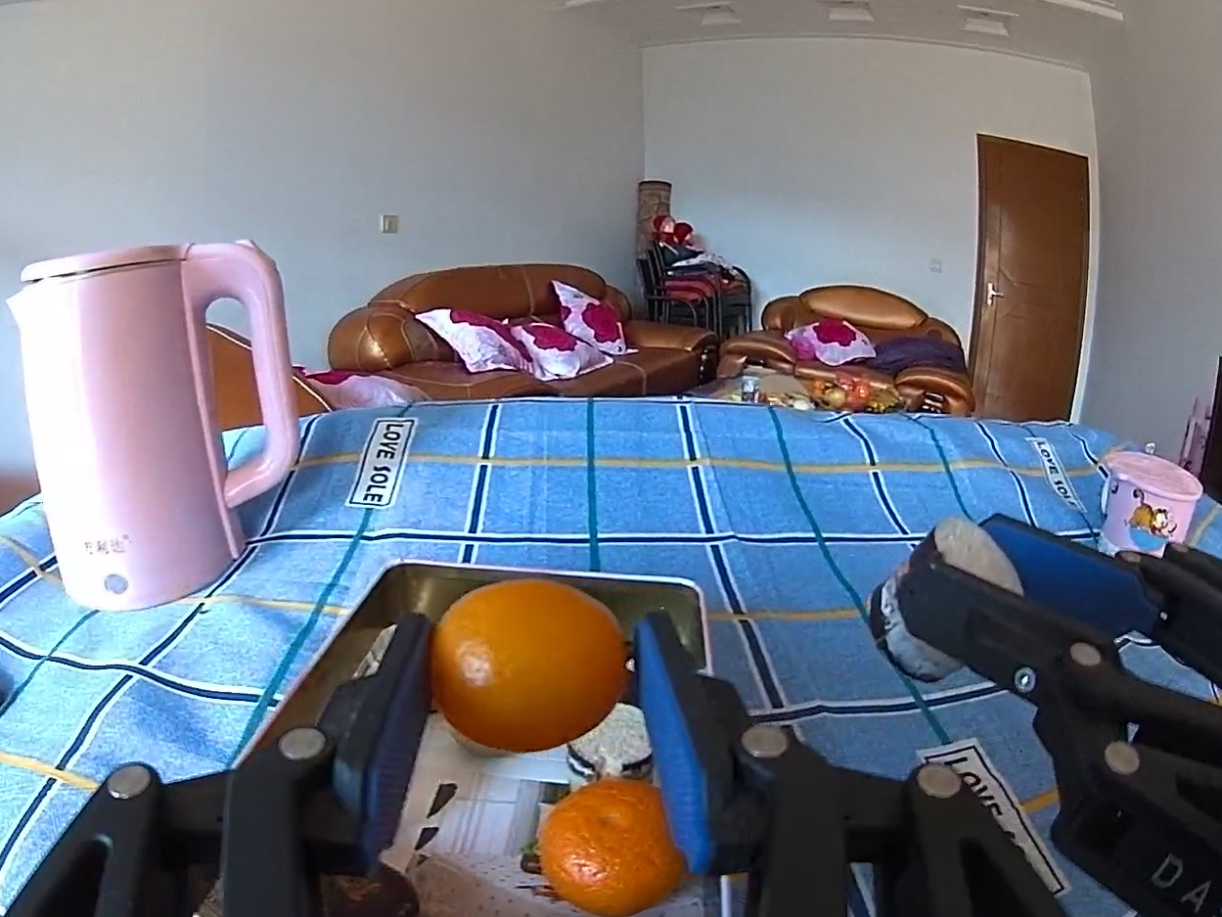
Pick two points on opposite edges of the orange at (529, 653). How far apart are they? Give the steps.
True span ≈ 3.4 cm
Edge pixels: (529, 577), (529, 753)
Span in pixels = 753 − 577 = 176 px
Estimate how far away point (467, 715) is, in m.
0.104
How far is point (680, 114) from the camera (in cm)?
395.6
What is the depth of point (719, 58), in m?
3.609
